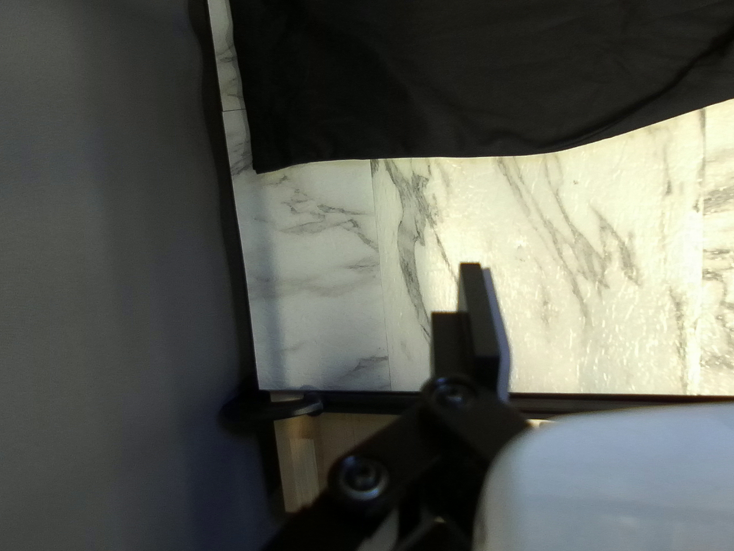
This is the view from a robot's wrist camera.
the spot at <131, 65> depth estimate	52.8 cm.
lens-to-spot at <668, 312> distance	51.2 cm.
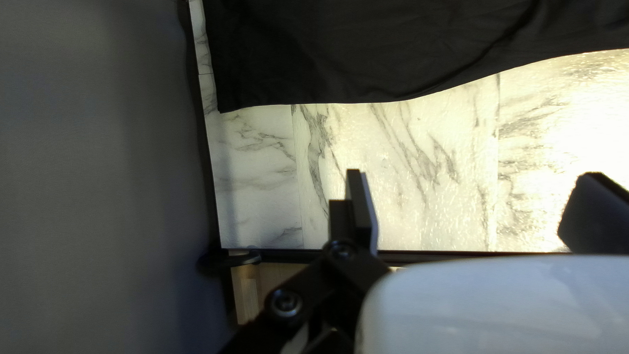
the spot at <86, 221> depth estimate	42.0 cm.
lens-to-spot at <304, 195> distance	59.7 cm.
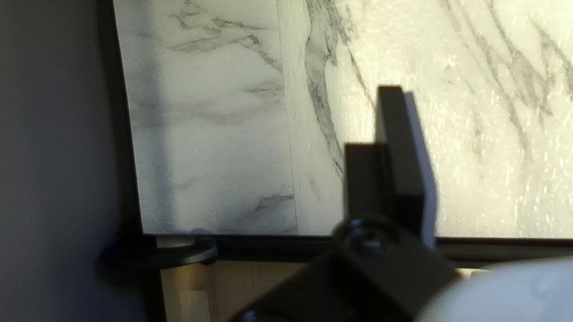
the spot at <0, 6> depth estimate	51.6 cm.
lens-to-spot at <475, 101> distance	54.5 cm.
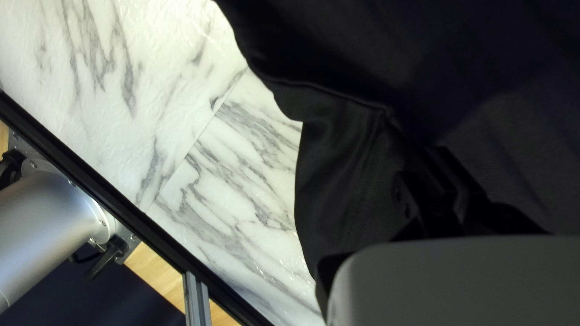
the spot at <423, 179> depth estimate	13.1 cm.
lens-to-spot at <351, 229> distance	21.5 cm.
